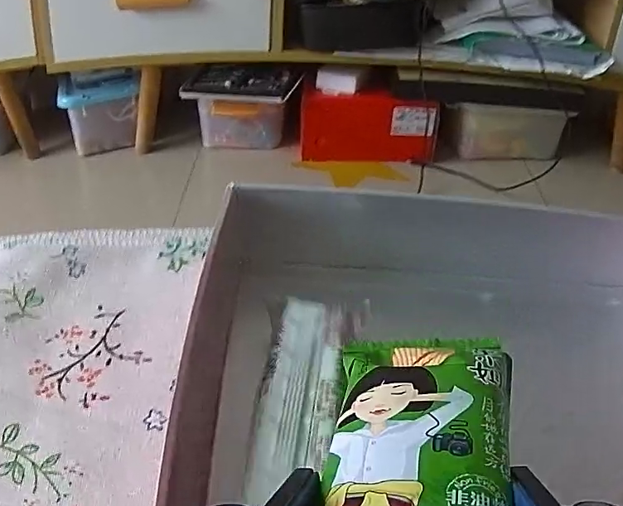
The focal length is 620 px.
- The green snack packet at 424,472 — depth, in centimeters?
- about 12.6cm
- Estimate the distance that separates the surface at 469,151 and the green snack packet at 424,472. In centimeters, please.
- about 98.4cm
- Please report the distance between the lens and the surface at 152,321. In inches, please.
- about 10.7in
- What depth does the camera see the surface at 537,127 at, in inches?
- about 40.0in
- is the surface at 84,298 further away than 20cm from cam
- yep
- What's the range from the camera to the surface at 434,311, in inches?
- about 11.1in
